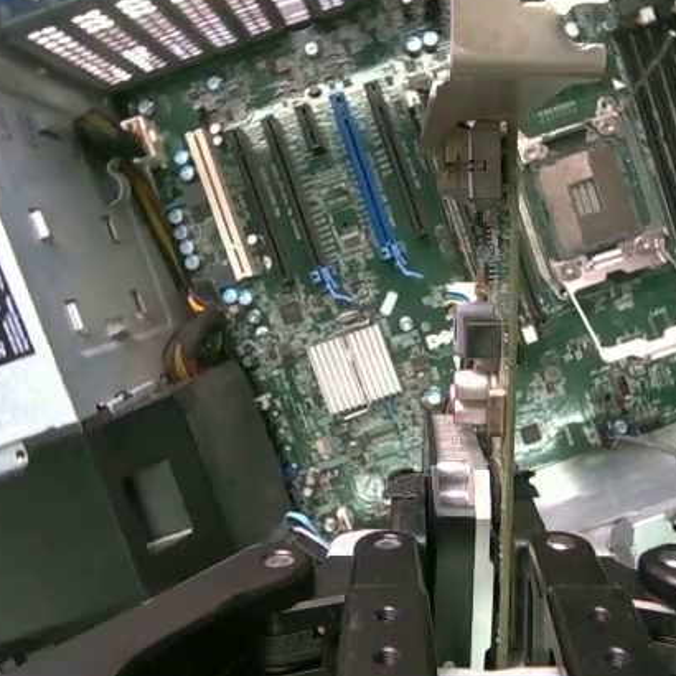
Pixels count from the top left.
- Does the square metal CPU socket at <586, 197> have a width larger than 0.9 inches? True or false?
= True
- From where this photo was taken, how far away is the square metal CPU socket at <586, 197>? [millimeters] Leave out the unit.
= 375
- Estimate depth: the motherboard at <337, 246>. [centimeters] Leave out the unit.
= 37.6
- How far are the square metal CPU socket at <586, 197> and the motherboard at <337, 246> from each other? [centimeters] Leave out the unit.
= 14.6
